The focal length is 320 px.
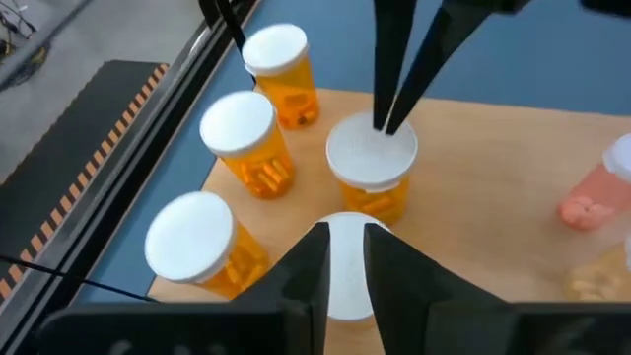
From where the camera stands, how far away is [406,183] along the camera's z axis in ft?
0.58

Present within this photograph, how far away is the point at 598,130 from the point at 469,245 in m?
0.12

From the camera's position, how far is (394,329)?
0.242 feet

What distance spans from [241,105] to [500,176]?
17.1cm

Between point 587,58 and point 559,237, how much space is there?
0.687 ft

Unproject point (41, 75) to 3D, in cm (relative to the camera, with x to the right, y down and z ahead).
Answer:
(-176.0, -66.9, 200.9)

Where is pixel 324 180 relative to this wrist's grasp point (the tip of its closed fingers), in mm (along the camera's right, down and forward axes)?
(-5, -19, 121)

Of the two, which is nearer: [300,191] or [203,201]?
[203,201]

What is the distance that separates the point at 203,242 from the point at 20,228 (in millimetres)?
1839

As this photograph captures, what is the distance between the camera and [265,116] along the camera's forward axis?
0.18m

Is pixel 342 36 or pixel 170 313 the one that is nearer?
pixel 170 313

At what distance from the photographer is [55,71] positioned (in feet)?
6.57

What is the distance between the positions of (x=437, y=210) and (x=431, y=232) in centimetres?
1.6

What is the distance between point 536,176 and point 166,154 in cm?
32.7

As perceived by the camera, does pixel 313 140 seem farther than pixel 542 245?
Yes

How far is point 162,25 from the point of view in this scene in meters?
2.04

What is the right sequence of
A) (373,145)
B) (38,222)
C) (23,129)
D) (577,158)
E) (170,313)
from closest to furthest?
(170,313) < (373,145) < (577,158) < (38,222) < (23,129)

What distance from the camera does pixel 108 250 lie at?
0.29 meters

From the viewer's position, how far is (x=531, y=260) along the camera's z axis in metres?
0.18

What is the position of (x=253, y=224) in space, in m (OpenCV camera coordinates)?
(-0.045, 0.031, 0.223)

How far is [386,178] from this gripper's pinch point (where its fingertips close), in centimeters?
4.8

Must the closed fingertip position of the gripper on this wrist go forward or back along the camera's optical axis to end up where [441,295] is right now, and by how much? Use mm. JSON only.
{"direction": "back", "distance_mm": 50}

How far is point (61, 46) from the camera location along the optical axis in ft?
7.03

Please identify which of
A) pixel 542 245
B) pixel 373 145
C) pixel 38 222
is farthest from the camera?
pixel 38 222

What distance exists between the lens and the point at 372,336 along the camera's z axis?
17.4 centimetres

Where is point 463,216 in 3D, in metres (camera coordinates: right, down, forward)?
(0.091, 0.022, 0.199)

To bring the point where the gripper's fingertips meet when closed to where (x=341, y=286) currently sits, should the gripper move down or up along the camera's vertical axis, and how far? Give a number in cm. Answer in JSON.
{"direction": "down", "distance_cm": 2.2}
